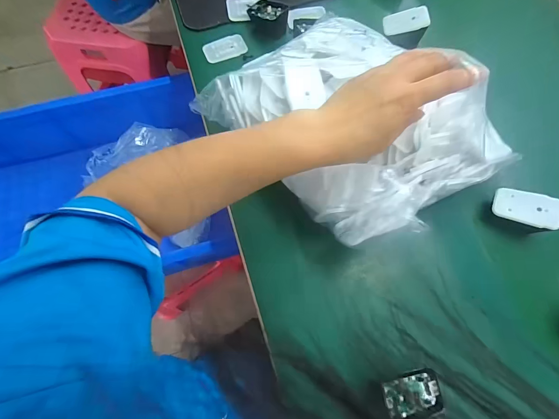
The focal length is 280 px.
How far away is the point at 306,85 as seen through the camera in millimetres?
323

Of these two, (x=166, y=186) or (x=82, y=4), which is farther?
(x=82, y=4)

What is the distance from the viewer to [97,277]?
0.591 ft

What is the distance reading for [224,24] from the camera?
485 mm

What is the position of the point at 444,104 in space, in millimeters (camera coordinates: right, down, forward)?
(189, -121, 319)

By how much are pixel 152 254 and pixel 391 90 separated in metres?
0.225

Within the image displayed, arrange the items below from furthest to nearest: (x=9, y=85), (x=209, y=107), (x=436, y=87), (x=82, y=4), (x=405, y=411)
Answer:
(x=9, y=85), (x=82, y=4), (x=209, y=107), (x=405, y=411), (x=436, y=87)

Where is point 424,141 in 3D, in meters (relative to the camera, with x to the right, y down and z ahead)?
(0.172, -0.081, 0.331)

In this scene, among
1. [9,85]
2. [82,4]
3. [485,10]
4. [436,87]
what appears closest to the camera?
[436,87]

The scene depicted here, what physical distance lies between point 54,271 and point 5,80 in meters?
1.751

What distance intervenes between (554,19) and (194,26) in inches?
26.45

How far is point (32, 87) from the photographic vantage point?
139.6cm

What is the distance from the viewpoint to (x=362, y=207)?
290mm

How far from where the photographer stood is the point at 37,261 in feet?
0.500

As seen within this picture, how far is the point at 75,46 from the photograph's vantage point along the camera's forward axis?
768mm

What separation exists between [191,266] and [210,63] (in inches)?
15.77

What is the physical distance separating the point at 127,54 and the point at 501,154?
0.917 metres

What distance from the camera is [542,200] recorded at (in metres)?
0.349

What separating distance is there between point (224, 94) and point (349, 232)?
0.210 m

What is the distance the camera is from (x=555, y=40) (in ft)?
1.748

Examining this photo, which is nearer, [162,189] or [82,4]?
[162,189]

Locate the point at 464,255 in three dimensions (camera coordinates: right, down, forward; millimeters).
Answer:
(260, 64, 390)

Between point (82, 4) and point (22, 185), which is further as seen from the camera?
point (82, 4)
